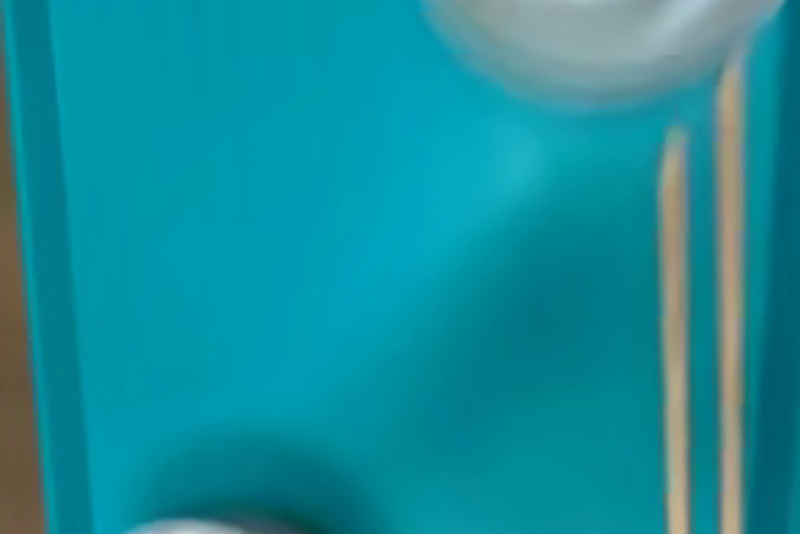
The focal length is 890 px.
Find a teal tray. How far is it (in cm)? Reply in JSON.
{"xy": [338, 236], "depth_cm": 34.8}
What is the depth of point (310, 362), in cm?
36.2
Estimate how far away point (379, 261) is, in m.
0.345
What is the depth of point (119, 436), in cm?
39.6
